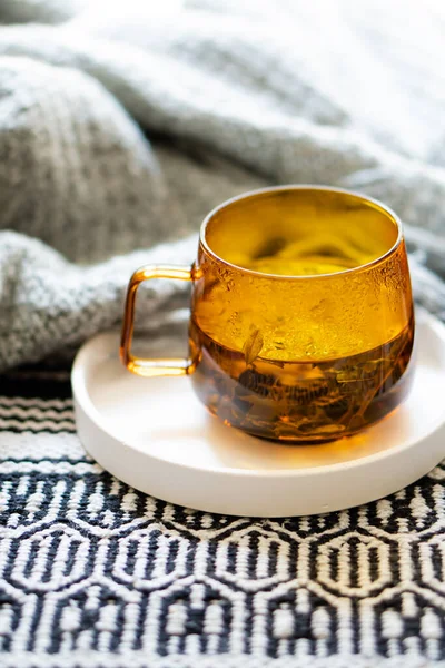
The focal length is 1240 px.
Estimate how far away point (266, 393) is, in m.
0.47
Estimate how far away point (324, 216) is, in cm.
52.6
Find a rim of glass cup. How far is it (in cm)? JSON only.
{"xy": [304, 188], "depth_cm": 52.3}
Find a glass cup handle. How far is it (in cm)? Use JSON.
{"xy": [129, 324], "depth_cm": 51.3}
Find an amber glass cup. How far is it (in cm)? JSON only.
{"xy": [293, 313], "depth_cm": 46.0}
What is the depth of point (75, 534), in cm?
46.8
